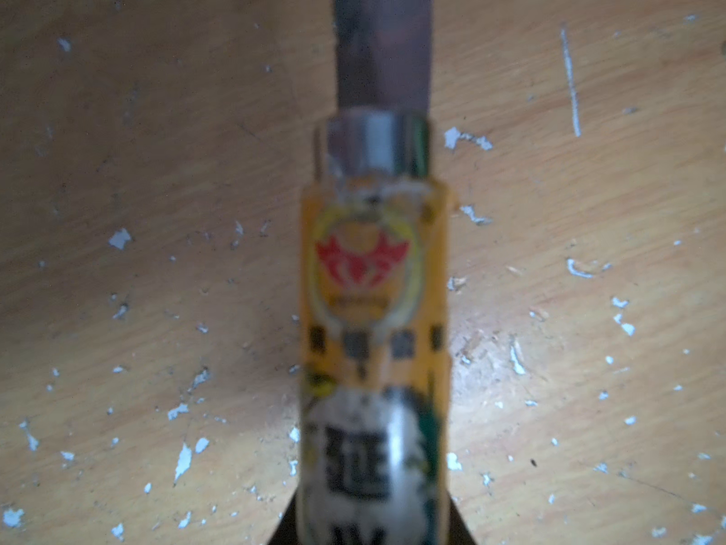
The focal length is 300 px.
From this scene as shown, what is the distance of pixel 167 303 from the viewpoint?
10.8 centimetres

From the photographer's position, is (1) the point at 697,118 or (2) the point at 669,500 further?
(2) the point at 669,500

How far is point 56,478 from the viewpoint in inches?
4.66

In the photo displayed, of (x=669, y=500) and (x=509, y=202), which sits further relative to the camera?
(x=669, y=500)

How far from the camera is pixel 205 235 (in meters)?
0.10

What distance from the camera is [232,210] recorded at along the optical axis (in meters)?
0.10

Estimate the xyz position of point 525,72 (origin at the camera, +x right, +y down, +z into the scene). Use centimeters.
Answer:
(5.2, -6.0, 9.9)

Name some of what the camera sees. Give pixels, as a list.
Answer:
- ferrule [370,146]
- blade [383,56]
- labelled sickle [370,283]

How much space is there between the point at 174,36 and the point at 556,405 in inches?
7.07

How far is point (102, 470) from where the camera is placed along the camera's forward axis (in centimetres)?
11.8

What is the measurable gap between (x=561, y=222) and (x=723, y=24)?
0.245 ft

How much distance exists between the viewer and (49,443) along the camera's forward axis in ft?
0.38

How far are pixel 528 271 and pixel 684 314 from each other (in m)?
0.06

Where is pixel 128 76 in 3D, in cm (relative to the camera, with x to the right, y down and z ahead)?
(-7.3, -5.7, 9.7)

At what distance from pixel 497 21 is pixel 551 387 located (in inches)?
4.79

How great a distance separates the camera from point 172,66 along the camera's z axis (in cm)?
9.6

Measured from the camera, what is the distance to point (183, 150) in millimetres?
100
